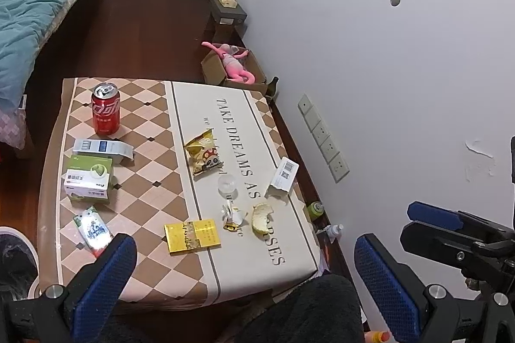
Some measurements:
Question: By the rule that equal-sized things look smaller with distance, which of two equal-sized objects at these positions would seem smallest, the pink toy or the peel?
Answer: the pink toy

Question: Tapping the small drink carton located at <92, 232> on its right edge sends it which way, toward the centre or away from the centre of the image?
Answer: away from the centre

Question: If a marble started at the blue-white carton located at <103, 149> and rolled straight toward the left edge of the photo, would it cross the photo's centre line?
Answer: no

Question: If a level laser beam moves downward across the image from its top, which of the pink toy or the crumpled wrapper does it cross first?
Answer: the pink toy

